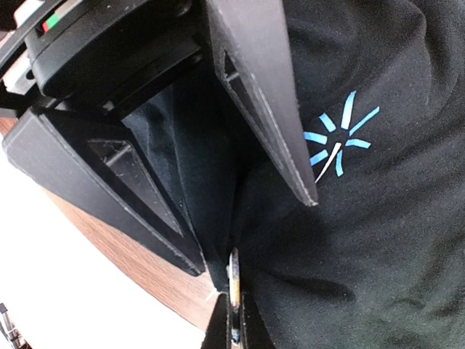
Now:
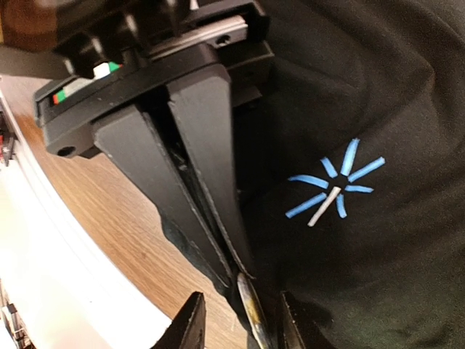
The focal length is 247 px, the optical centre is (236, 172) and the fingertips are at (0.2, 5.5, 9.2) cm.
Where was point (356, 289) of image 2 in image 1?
[360, 252]
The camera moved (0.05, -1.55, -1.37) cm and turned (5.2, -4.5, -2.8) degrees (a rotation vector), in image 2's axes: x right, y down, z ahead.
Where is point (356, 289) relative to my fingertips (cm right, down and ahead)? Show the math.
In image 1: (360, 252)
Lens distortion: too large to triangulate
Depth ≈ 12.8 cm
Right of the camera ≈ 7.4 cm
Down from the camera ≈ 7.1 cm
Offset = (right, down, depth) - fingertips = (7.4, 7.1, 12.8) - (0.2, 5.5, 9.2) = (7.2, 1.6, 3.6) cm
Between the fingers? no
